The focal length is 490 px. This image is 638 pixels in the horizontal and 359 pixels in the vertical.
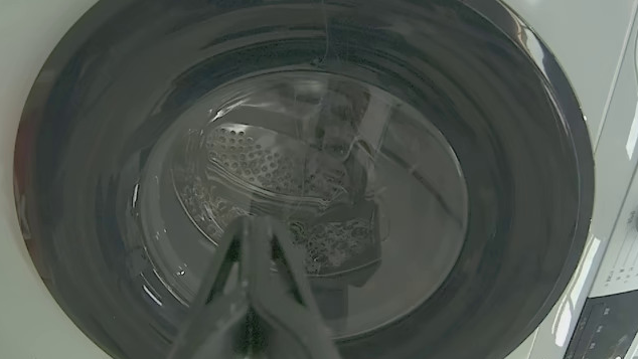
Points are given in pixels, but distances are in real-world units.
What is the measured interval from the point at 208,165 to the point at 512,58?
24.3cm

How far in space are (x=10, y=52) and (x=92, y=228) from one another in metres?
0.15

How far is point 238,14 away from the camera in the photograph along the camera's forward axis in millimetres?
327

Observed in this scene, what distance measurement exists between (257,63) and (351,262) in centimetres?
22.7

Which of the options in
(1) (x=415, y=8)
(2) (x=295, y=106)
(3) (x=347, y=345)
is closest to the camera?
(1) (x=415, y=8)

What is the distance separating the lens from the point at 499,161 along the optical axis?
381mm

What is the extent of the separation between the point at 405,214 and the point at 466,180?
6.7 cm

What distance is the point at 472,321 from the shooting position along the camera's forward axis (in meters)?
0.46

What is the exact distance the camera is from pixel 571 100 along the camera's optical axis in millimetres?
343

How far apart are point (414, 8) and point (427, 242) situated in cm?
21.3

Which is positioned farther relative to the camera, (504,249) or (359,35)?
(504,249)

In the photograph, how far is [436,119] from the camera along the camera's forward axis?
37.7cm

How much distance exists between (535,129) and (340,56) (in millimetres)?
139

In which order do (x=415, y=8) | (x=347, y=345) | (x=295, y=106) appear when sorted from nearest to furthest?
(x=415, y=8)
(x=295, y=106)
(x=347, y=345)

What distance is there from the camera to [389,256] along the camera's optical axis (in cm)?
47.8

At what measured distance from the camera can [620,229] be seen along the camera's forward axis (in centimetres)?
45.2

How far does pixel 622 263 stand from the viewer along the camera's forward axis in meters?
0.48

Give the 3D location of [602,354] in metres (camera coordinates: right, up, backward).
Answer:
(0.301, -0.188, -0.557)

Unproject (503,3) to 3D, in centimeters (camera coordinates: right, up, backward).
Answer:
(10.8, 10.4, -31.8)

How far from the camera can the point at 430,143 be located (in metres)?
0.40

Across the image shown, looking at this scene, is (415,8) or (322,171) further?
(322,171)

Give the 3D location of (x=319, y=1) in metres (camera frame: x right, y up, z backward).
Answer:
(-0.001, 0.111, -0.322)

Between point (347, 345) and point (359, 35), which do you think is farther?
point (347, 345)
